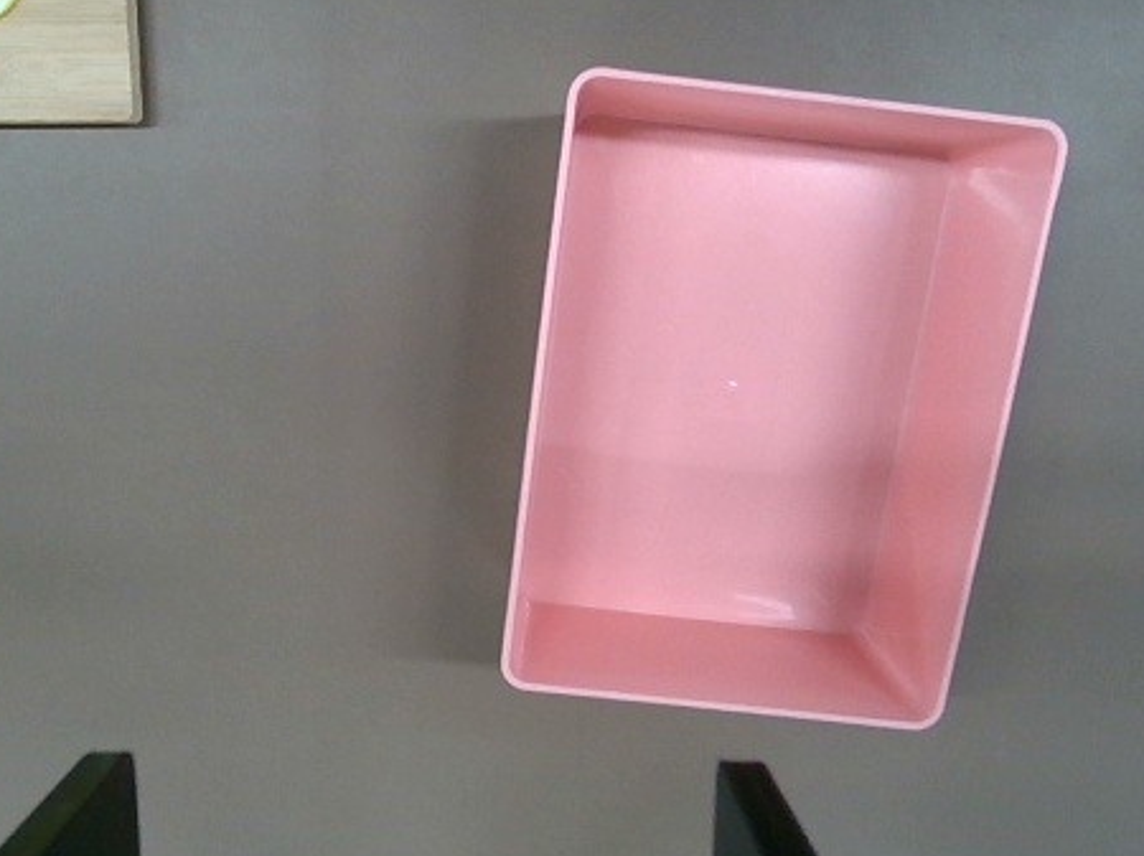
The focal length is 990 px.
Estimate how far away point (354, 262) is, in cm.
58.7
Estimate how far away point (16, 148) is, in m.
0.58
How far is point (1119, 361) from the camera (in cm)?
58.9
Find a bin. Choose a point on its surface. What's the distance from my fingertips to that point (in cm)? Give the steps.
Where the fingertips would meet: at (434, 778), depth ≈ 16.4 cm
Bin: at (980, 420), depth ≈ 51.7 cm
Ahead = object depth - fingertip depth = 51.7 - 16.4 = 35.3 cm
Right of the fingertips ≈ 26.4 cm
Down from the fingertips ≈ -6.0 cm
Distance = sqrt(ahead^2 + right^2 + down^2) = sqrt(35.3^2 + 26.4^2 + (-6.0)^2) = 44.5 cm
